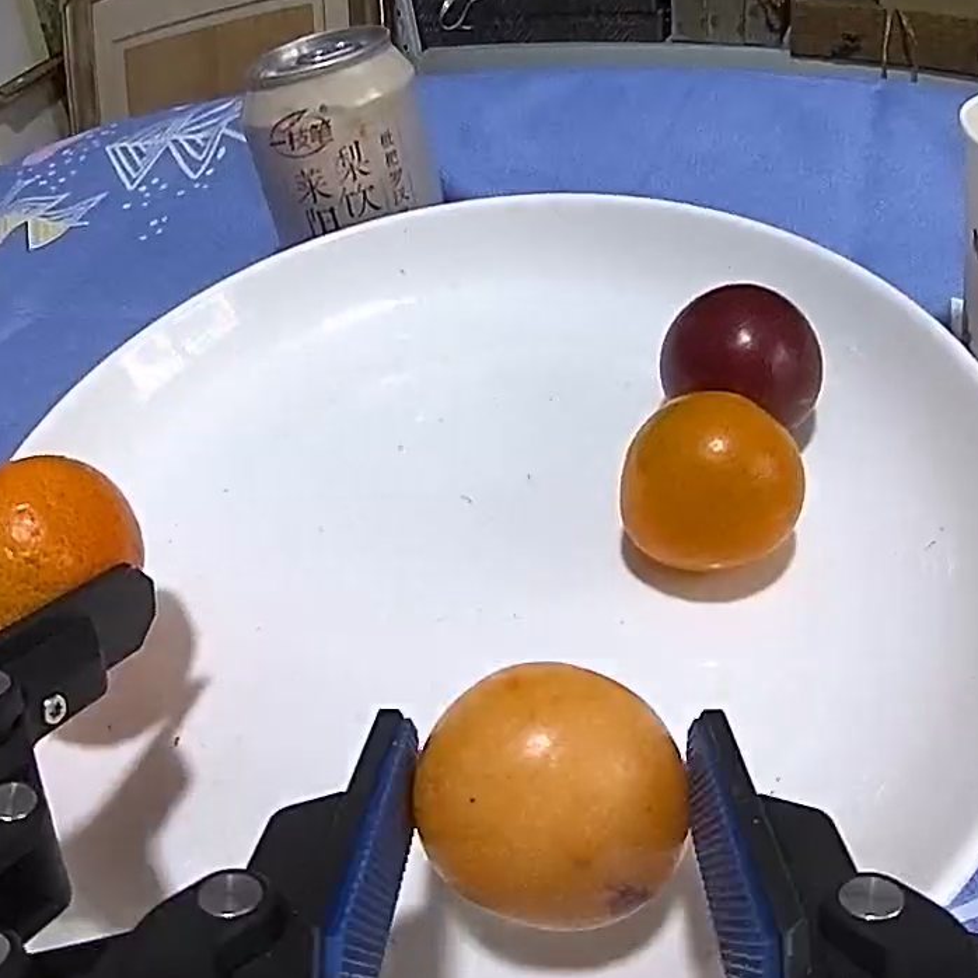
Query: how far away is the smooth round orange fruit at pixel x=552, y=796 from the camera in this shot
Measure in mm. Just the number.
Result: 103
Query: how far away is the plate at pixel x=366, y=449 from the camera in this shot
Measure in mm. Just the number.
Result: 233
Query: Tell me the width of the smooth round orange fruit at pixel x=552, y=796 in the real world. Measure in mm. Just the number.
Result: 37
